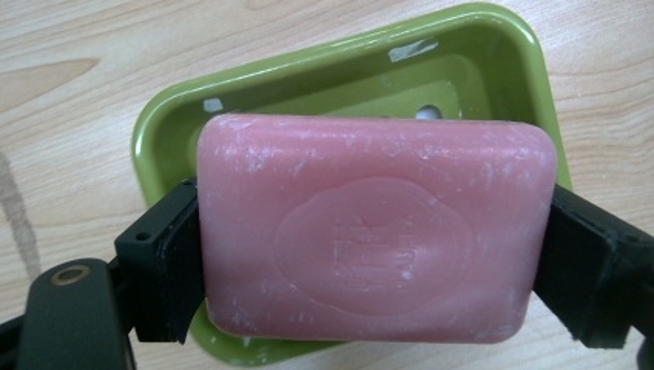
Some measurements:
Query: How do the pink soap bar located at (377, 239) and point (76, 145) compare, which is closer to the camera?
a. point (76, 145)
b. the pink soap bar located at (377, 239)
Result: b.
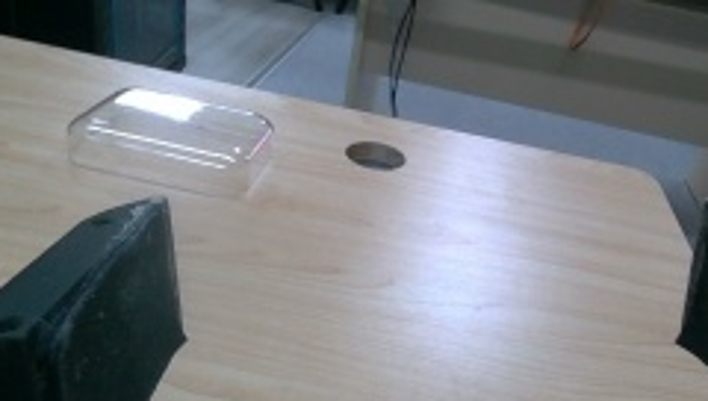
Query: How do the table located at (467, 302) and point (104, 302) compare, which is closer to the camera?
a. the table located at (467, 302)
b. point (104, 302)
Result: b.
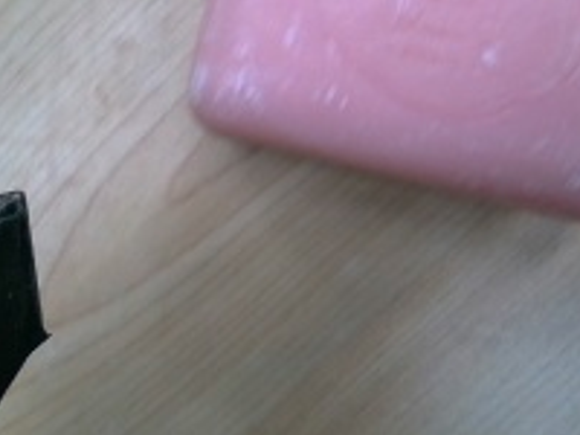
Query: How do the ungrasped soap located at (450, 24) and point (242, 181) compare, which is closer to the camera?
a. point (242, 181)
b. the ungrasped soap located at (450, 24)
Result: b.
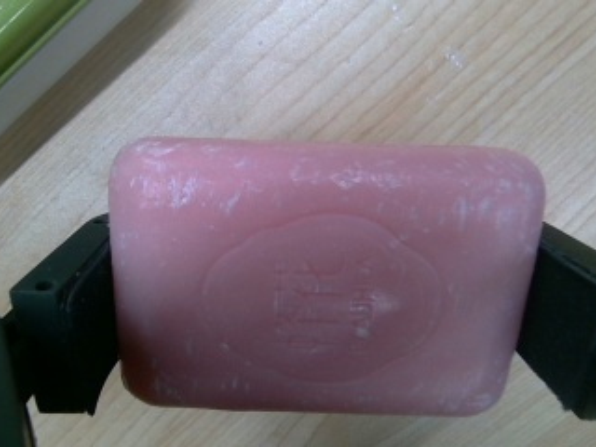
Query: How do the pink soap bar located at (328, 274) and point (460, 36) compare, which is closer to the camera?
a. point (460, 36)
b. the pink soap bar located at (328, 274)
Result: b.
